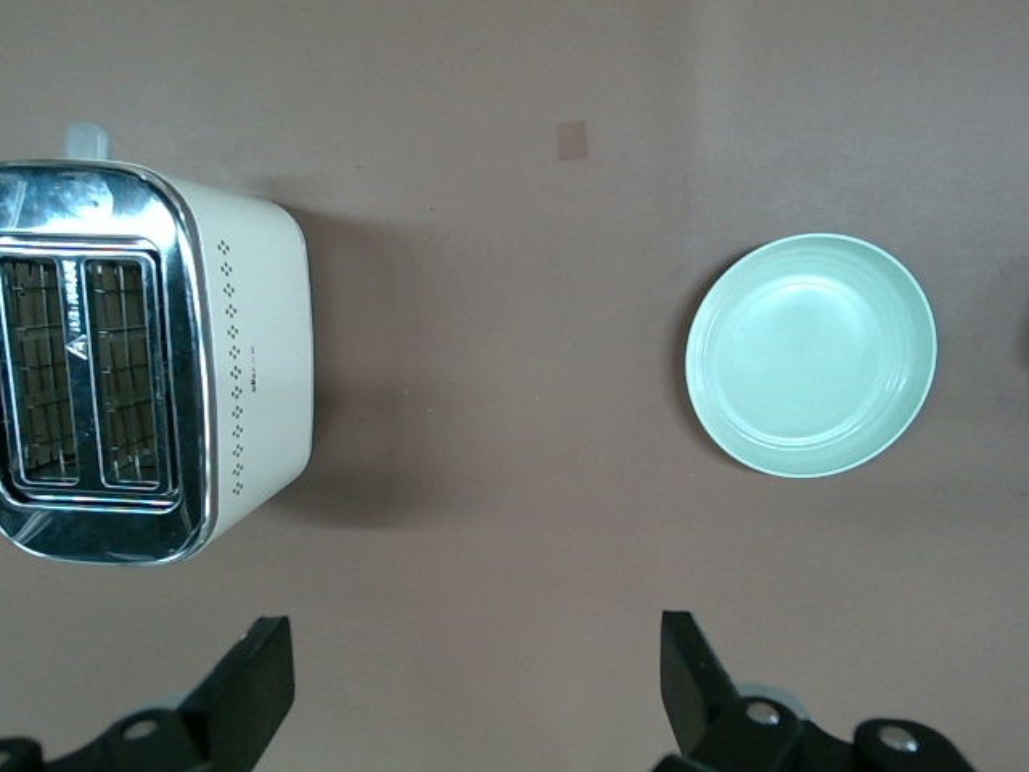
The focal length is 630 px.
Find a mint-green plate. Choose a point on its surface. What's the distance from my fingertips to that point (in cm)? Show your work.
Where the fingertips would meet: at (480, 628), depth ≈ 16.4 cm
Mint-green plate: at (812, 354), depth ≈ 51.5 cm
Ahead = object depth - fingertip depth = 51.5 - 16.4 = 35.1 cm
Right of the fingertips ≈ 25.4 cm
Down from the fingertips ≈ -9.4 cm
Total distance = √(ahead² + right² + down²) = √(35.1² + 25.4² + (-9.4)²) = 44.3 cm
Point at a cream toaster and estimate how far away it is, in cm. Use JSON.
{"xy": [153, 362], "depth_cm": 37.1}
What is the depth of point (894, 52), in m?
0.479
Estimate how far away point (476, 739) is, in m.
0.607
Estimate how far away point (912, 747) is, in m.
0.092
